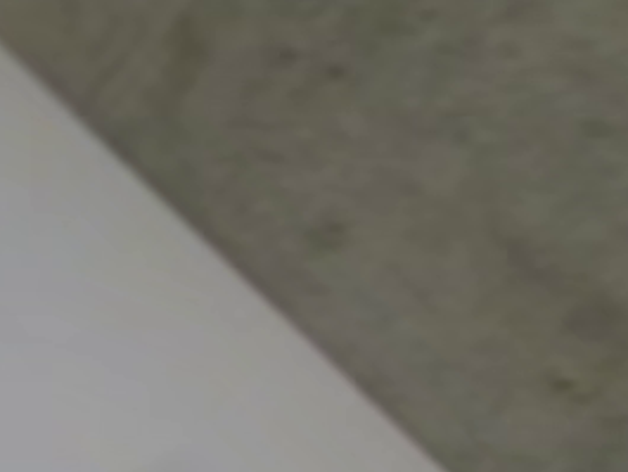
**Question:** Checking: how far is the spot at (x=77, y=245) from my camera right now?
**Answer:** 0.572 m

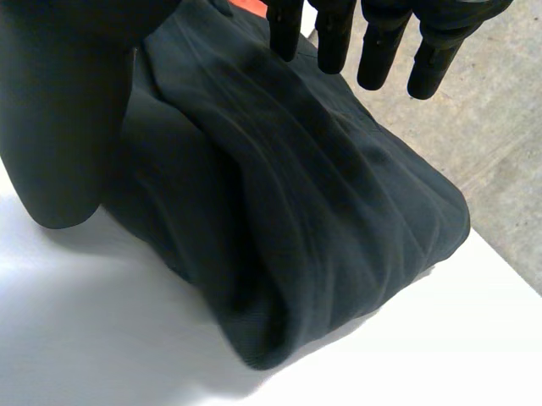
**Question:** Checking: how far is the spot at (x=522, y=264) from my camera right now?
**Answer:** 0.553 m

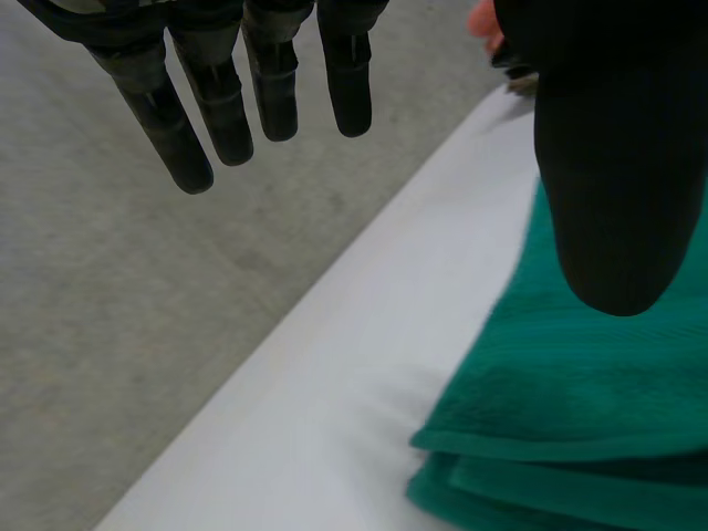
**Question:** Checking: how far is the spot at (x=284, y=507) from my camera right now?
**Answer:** 0.333 m

